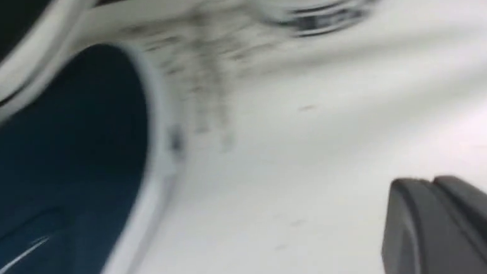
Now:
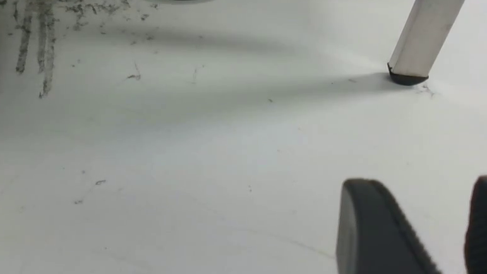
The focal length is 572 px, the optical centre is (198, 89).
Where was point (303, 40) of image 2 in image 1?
[478, 18]
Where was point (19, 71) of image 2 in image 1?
[203, 132]
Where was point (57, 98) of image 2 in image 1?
[244, 149]
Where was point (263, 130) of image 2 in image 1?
[458, 130]
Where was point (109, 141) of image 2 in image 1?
[303, 179]
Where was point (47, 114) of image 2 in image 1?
[239, 167]
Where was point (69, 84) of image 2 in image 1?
[251, 132]
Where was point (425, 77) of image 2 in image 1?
out of view
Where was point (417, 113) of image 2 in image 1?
out of view
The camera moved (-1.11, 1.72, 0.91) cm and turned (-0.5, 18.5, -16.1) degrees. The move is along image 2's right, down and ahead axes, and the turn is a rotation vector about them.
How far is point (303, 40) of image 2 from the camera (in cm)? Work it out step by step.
In image 1: (478, 18)
Lens distortion: small
With the camera's turn undone = (478, 18) rotated by (0.5, -18.5, 16.1) degrees = (285, 68)
Parallax in y = 68 - 40 = 28 px
Pixels from centre = 68 - 89 = -21 px
Depth = (focal length * move down - pixels from centre * move ahead) / parallax = (572 * 1.72 - (-21) * 0.91) / 28 = (983.84 - (-19.11)) / 28 = 1002.95 / 28 = 35.8 cm
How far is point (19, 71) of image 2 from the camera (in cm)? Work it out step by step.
In image 1: (203, 132)
Lens distortion: small
With the camera's turn undone = (203, 132) rotated by (0.5, -18.5, 16.1) degrees = (2, 102)
Parallax in y = 102 - 71 = 31 px
Pixels from centre = 102 - 89 = 13 px
Depth = (focal length * move down - pixels from centre * move ahead) / parallax = (572 * 1.72 - 13 * 0.91) / 31 = (983.84 - 11.83) / 31 = 972.01 / 31 = 31.4 cm
